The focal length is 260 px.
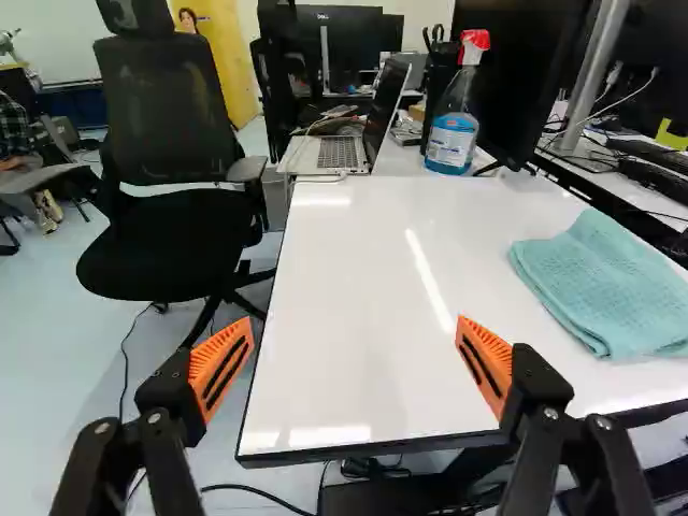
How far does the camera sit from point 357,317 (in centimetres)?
28.6

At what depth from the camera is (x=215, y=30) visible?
11.028 ft

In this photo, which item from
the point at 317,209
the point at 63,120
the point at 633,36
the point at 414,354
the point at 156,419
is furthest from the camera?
the point at 63,120

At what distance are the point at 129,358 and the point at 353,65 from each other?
7.675 ft

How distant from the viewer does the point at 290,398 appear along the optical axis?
0.712ft

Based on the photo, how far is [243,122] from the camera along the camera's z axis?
14.455 ft

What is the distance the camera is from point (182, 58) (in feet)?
2.222

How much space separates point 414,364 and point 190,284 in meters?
0.764

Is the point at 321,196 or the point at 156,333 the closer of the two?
the point at 321,196

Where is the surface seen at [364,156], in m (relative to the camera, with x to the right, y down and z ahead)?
(0.029, -0.296, 0.681)

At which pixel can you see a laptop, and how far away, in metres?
(347, 139), 0.799 metres

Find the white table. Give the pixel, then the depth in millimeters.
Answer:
(376, 311), 294 millimeters

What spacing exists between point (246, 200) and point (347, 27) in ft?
5.658

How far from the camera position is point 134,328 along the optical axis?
120.0cm

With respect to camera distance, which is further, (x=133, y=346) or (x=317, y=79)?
(x=317, y=79)

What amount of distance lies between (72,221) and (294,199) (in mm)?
2505

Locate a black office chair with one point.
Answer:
[173, 194]

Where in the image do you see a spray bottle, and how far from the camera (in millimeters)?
(452, 120), 565 millimeters

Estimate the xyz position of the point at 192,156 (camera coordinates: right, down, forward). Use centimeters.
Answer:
(-49.1, -33.9, 77.8)

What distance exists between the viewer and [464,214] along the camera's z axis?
474 millimetres

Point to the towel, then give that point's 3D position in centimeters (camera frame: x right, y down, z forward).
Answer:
[607,282], at (29.7, 1.7, 29.4)

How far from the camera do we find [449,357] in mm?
251
